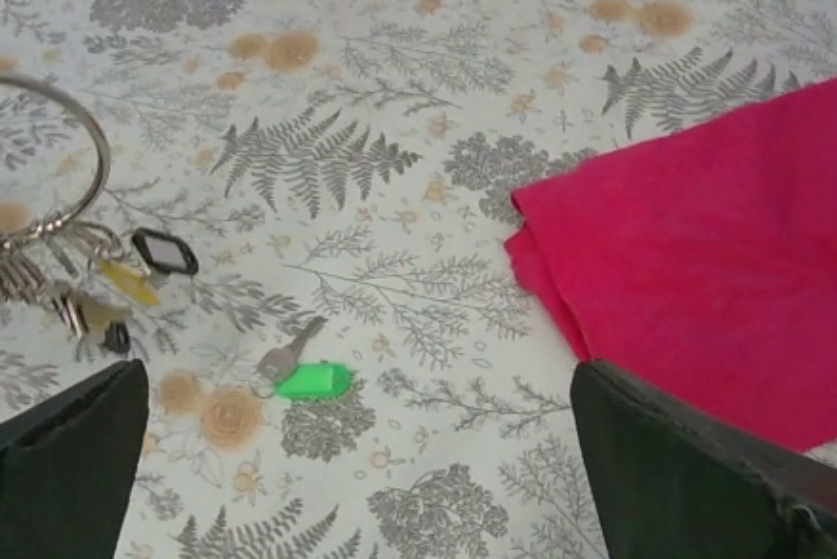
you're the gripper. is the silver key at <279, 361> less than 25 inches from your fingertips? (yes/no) yes
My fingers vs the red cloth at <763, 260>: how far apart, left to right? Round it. 9 inches right
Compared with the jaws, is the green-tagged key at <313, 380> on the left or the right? left
